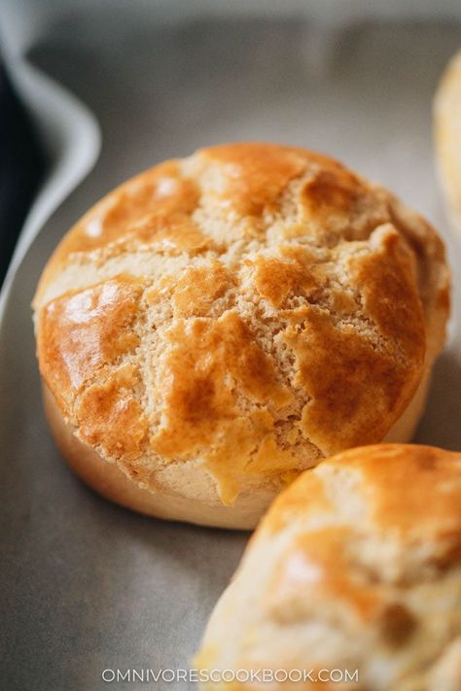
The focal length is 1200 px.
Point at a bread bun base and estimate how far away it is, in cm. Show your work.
Location: (177, 502)
Opposite edges: (87, 482), (410, 438)
Size in the image = sqrt((410 - 87)**2 + (482 - 438)**2) = 326 px
Physical size ~ 7.2 cm
Depth = focal length * physical size / size in the image = 1200 * 7.2 / 326 = 26.5 cm
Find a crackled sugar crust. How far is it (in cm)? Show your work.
Location: (238, 316)
Opposite edges: (40, 357), (445, 275)
Size in the image = sqrt((445 - 40)**2 + (357 - 275)**2) = 413 px
Physical size ~ 8.7 cm
Depth = focal length * physical size / size in the image = 1200 * 8.7 / 413 = 25.3 cm
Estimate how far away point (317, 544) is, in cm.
20.8
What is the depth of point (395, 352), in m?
0.254
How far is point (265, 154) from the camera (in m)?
0.283
